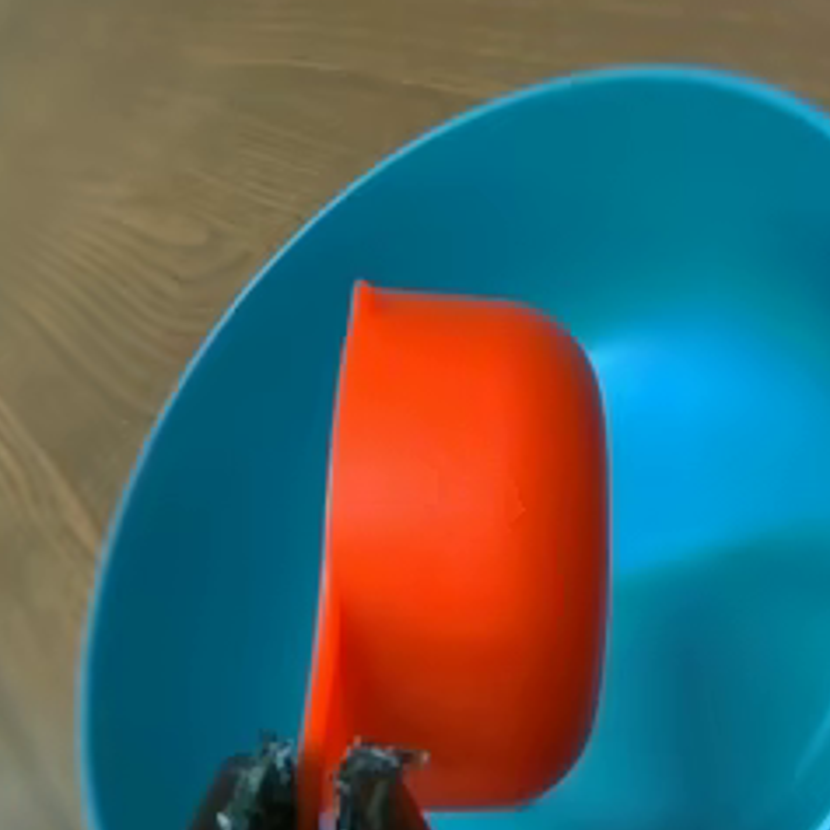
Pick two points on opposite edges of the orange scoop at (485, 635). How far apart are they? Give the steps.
True size ≈ 2.9 cm
Edge pixels: (320, 618), (599, 647)
Apparent size = sqrt((599 - 320)^2 + (647 - 618)^2) = 281 px
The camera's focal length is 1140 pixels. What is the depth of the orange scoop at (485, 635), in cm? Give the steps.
Depth = focal length * true size / apparent size = 1140 * 2.9 / 281 = 11.8 cm
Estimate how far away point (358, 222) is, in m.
0.244
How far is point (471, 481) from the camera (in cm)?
11.4
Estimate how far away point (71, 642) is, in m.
0.417
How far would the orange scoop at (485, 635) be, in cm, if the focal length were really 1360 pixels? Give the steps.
Depth = focal length * true size / apparent size = 1360 * 2.9 / 281 = 14.0 cm
